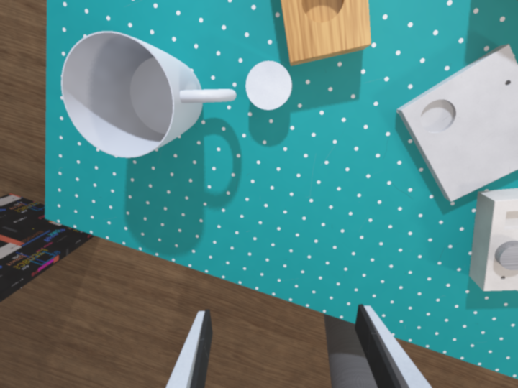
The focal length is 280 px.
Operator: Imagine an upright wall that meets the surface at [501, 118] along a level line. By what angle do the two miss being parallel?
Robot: 90°
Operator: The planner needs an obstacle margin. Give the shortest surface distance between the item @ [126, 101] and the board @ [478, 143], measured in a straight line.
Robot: 15.7 centimeters
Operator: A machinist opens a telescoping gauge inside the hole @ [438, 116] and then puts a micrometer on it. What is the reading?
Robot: 3.1 centimeters
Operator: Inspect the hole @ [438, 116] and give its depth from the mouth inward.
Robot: 0.5 centimeters
